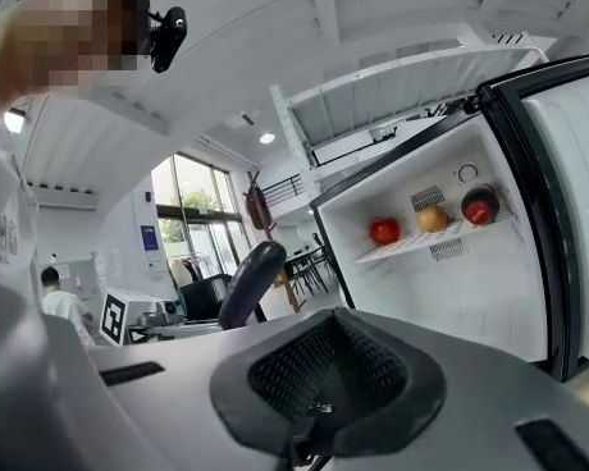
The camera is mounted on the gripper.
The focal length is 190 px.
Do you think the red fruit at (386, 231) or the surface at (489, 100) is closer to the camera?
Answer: surface at (489, 100)
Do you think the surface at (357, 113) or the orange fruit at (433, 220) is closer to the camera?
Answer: orange fruit at (433, 220)
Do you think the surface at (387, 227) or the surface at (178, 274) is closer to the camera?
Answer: surface at (387, 227)
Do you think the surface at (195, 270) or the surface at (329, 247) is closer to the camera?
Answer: surface at (329, 247)
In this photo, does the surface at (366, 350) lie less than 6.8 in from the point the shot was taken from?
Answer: Yes.
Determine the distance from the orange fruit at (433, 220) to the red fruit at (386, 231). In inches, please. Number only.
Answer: 5.7
